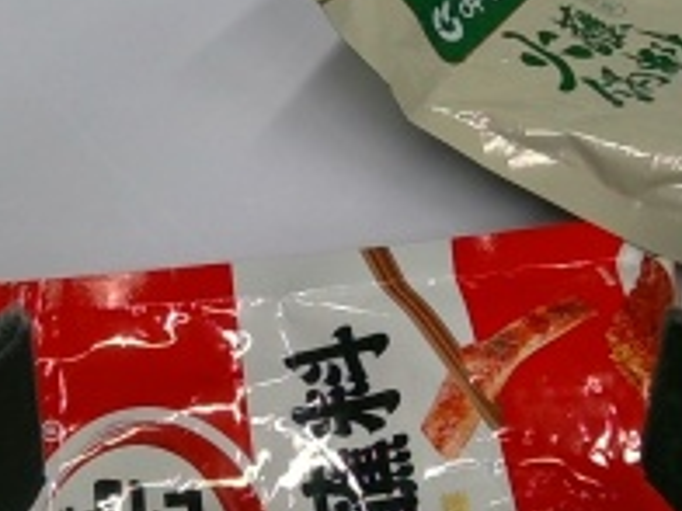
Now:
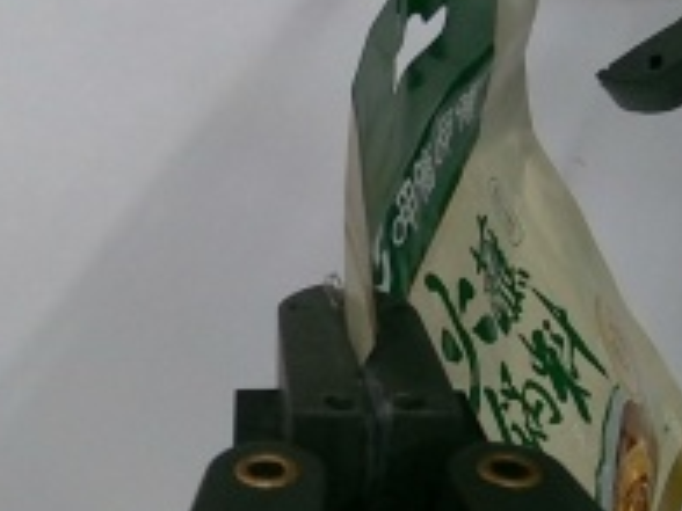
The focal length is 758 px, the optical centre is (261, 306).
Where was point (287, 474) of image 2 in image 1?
on the gripper
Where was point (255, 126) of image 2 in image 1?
out of view
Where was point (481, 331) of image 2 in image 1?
moved
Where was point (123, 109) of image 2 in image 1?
out of view
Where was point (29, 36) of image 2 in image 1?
out of view
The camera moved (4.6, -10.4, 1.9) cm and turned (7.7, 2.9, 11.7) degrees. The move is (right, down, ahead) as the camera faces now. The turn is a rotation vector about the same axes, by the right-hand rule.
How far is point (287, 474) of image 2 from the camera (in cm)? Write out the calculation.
Match in image 1: it moves with the camera, so can't triangulate
Depth ≈ 7.5 cm
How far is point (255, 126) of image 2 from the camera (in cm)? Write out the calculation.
Match in image 1: out of view, so can't triangulate
Depth ≈ 30.2 cm
